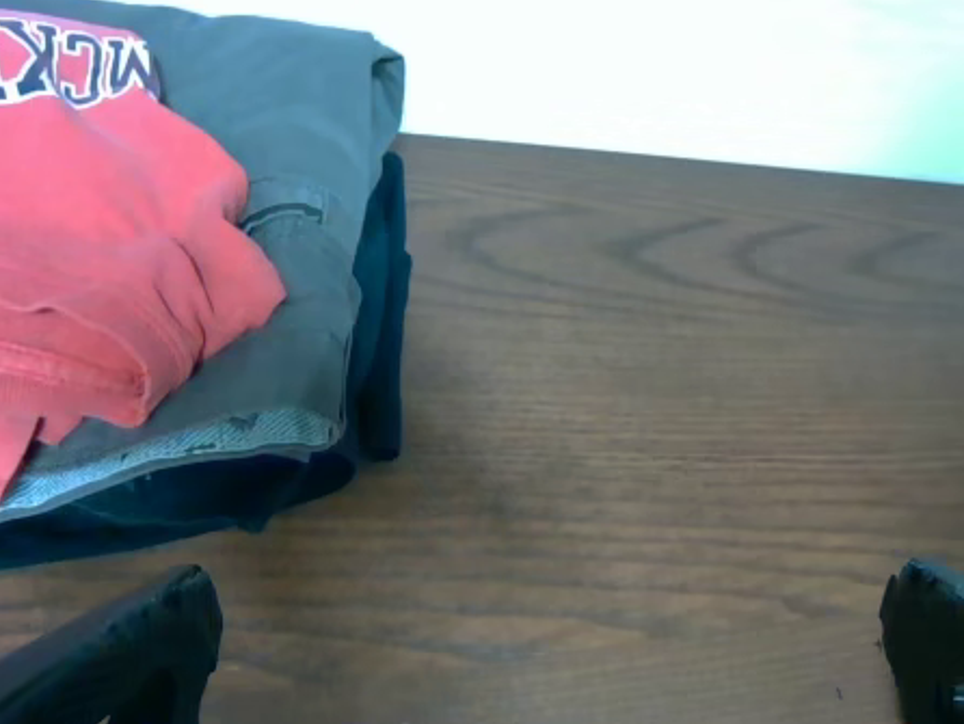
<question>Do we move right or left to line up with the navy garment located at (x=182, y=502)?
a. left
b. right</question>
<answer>a</answer>
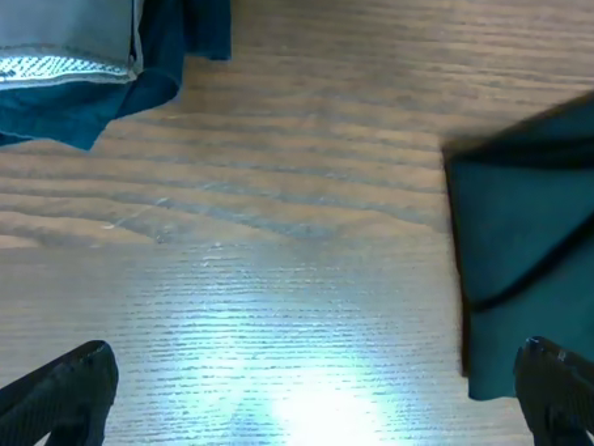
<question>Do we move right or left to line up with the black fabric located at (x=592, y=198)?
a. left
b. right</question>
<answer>b</answer>
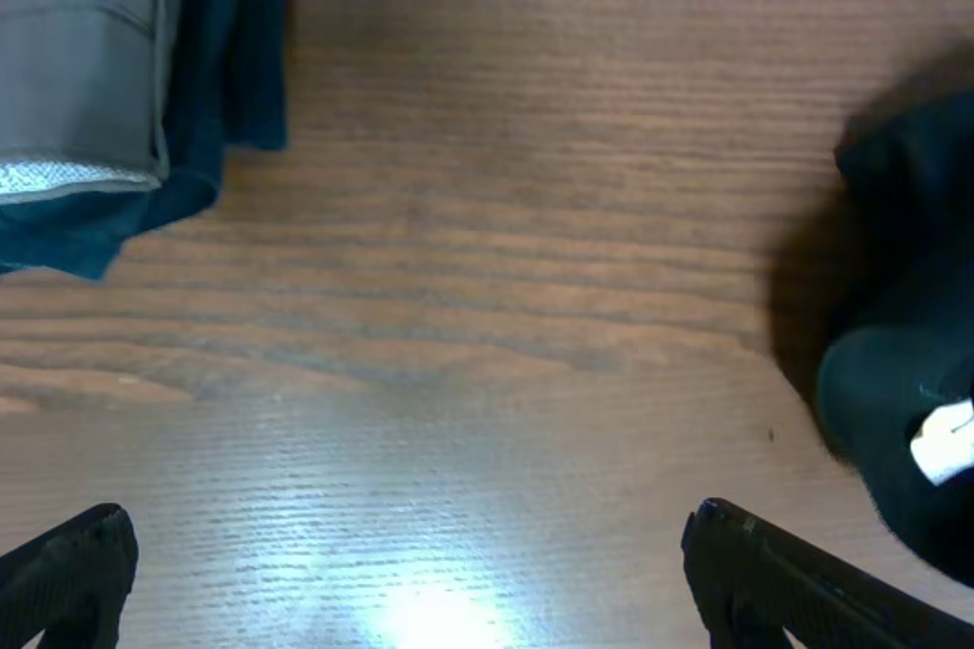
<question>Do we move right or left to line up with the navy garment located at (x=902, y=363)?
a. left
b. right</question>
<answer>b</answer>
